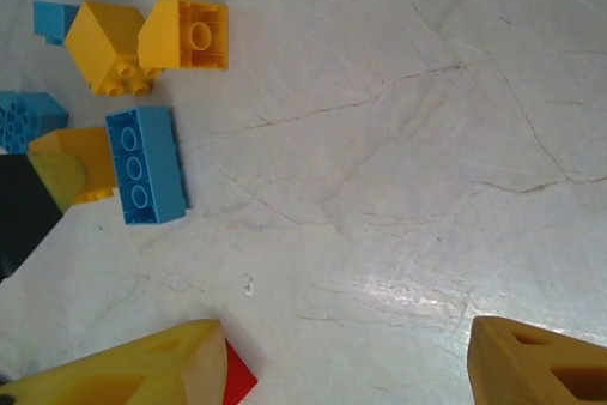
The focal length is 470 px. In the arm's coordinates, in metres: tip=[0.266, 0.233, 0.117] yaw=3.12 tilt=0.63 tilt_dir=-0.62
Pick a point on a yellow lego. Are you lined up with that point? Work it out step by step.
Yellow lego: at (184, 32)
Spot straight below the gripper: (485, 228)
Offset right in the picture: about -0.131 m
Offset up in the picture: about 0.083 m
Picture right, in the arm's axes = (cos(yaw), sin(yaw)) = (cos(3.12), sin(3.12)) = (-1.000, 0.022)
Picture up, in the arm's axes = (-sin(yaw), cos(yaw)) = (-0.022, -1.000)
Move = offset right * picture right + offset up * picture up = -0.131 * (-1.000, 0.022) + 0.083 * (-0.022, -1.000) = (0.129, -0.086) m
New position = tip + move = (0.266, 0.233) + (0.129, -0.086) = (0.395, 0.147) m
Length of the move = sqrt(0.129^2 + (-0.086)^2) = 0.155 m
Lined up (within 0.02 m)? 0.155 >= 0.02, so no
